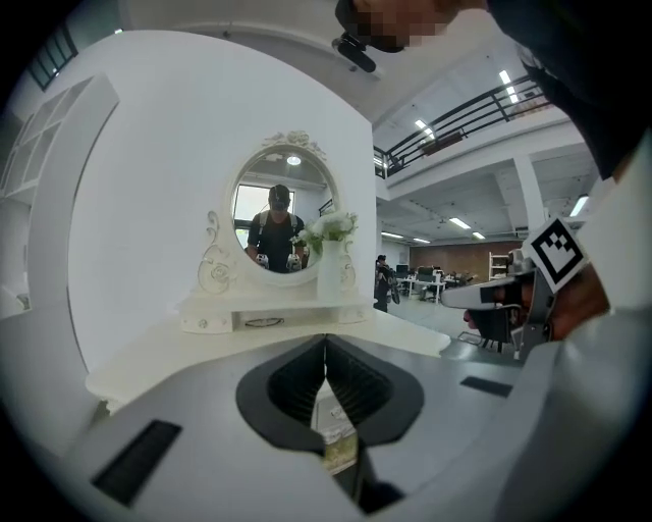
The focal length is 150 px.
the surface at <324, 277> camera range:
56.3 centimeters
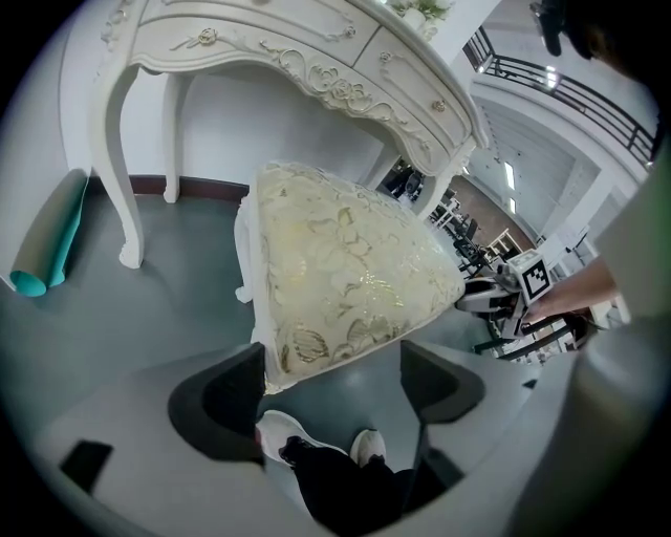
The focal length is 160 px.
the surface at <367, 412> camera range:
40.2 centimeters
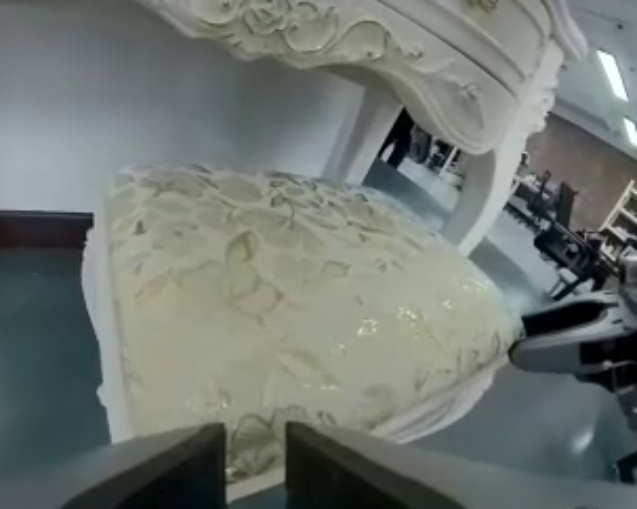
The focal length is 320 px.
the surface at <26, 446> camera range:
30.5 centimeters
